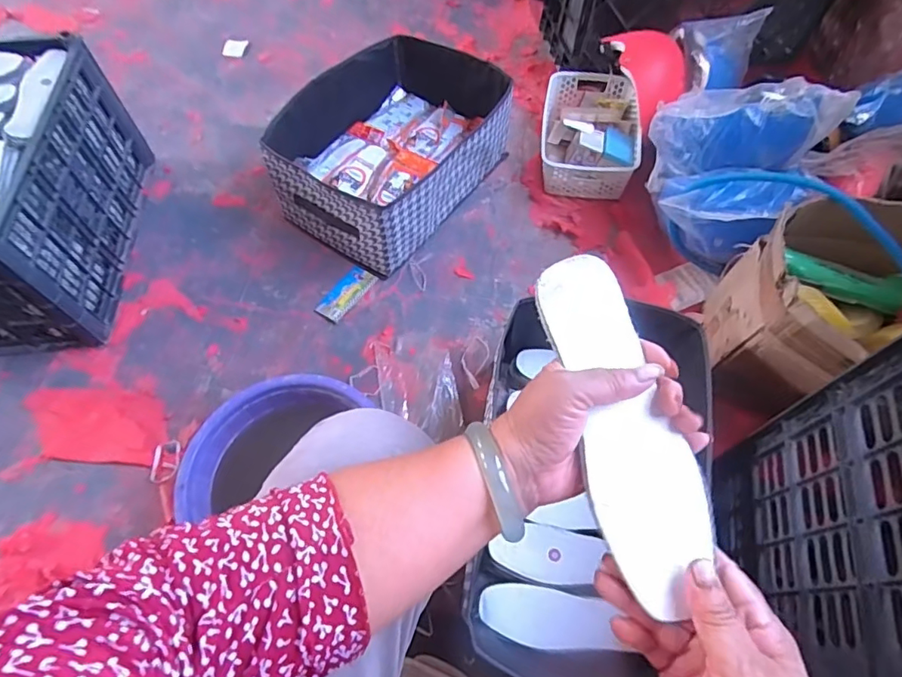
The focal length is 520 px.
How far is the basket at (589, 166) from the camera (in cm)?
112.4
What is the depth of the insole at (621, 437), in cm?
32.1
